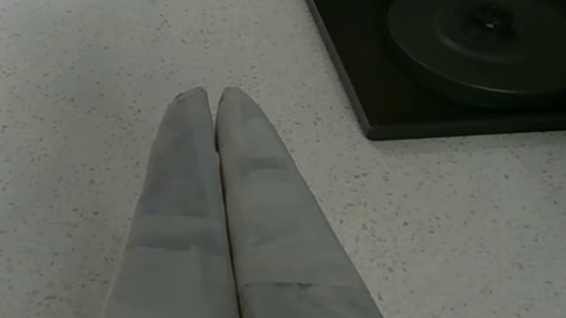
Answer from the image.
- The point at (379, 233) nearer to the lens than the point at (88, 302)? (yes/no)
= no
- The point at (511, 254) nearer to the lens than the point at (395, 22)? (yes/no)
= yes
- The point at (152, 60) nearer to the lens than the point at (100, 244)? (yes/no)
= no
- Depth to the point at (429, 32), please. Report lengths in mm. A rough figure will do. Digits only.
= 514
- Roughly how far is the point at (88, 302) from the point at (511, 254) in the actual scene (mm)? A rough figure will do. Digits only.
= 234
